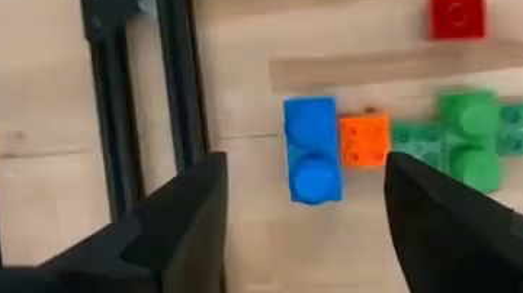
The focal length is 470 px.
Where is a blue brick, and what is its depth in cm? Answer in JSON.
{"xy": [311, 148], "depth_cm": 27.9}
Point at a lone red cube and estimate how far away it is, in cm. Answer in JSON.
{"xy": [458, 13], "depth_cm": 28.7}
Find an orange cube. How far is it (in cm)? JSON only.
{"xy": [362, 139], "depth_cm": 30.6}
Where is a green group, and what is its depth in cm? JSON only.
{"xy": [477, 131], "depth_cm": 27.8}
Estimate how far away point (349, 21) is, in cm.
32.4
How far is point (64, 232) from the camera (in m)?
0.374
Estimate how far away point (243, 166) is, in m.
0.345
